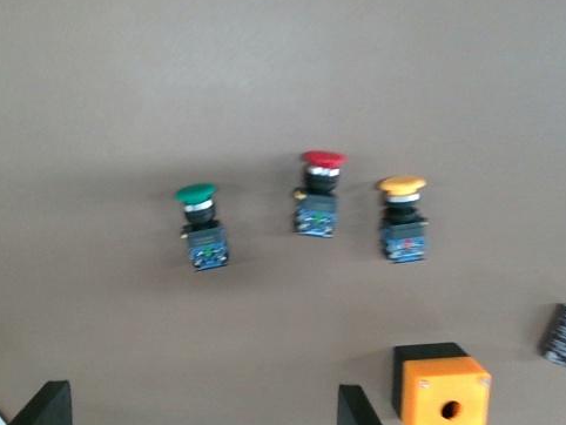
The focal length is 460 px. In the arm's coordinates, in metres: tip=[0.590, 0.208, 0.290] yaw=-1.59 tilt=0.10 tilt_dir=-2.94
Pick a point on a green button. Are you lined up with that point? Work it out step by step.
Green button: at (201, 230)
Going straight down, the gripper lands at: (217, 231)
Error right in the image ~ -0.015 m
Error up in the image ~ 0.001 m
Image right, in the arm's axes = (cos(yaw), sin(yaw)) = (cos(-1.59), sin(-1.59)) = (-0.019, -1.000)
Image up, in the arm's axes = (-sin(yaw), cos(yaw)) = (1.000, -0.019)
Move = error right * image right + error up * image up = -0.015 * (-0.019, -1.000) + 0.001 * (1.000, -0.019) = (0.001, 0.015) m
New position = tip + move = (0.590, 0.208) + (0.001, 0.015) = (0.591, 0.223) m
Length of the move = sqrt(0.001**2 + 0.015**2) = 0.015 m
Lined up (within 0.02 m)? 0.015 < 0.02, so yes
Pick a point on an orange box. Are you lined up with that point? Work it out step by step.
Orange box: at (442, 391)
Going straight down, the gripper lands at: (217, 231)
Error right in the image ~ 0.216 m
Error up in the image ~ -0.157 m
Image right, in the arm's axes = (cos(yaw), sin(yaw)) = (cos(-1.59), sin(-1.59)) = (-0.019, -1.000)
Image up, in the arm's axes = (-sin(yaw), cos(yaw)) = (1.000, -0.019)
Move = error right * image right + error up * image up = 0.216 * (-0.019, -1.000) + (-0.157) * (1.000, -0.019) = (-0.161, -0.213) m
New position = tip + move = (0.590, 0.208) + (-0.161, -0.213) = (0.429, -0.005) m
Length of the move = sqrt((-0.161)**2 + (-0.213)**2) = 0.267 m
Lined up (within 0.02 m)? 0.267 >= 0.02, so no
